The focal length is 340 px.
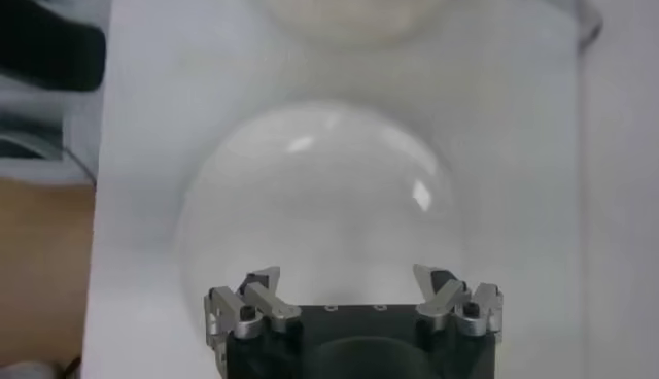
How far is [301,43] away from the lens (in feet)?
1.308

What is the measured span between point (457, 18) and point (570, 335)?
0.435 meters

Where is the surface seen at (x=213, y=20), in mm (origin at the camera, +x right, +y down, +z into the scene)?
(-135, -200, 384)

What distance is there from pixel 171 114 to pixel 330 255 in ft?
0.767

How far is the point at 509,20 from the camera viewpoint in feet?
1.467

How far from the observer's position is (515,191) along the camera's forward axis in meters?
0.432

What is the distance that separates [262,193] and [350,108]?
137 millimetres

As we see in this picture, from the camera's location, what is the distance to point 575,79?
45.7 cm

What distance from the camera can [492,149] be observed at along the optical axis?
43.1 cm

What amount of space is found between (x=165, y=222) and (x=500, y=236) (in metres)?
0.396

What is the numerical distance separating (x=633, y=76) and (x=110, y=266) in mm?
624

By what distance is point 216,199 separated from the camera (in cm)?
35.9

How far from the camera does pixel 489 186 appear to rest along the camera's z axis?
1.401 feet

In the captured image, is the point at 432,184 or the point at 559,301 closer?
the point at 432,184

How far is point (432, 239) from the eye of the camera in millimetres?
402

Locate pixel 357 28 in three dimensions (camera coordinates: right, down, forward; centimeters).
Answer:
(3.1, -20.4, 41.1)

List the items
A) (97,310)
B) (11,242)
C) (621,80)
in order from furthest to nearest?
(11,242) → (621,80) → (97,310)

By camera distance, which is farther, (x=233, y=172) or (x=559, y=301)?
(x=559, y=301)

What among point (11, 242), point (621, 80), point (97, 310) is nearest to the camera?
point (97, 310)

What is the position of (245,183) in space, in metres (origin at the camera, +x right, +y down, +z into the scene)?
(-0.094, -0.013, 0.368)

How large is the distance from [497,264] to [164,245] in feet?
1.284

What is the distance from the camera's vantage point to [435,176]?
0.391 meters

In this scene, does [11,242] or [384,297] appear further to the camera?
[11,242]
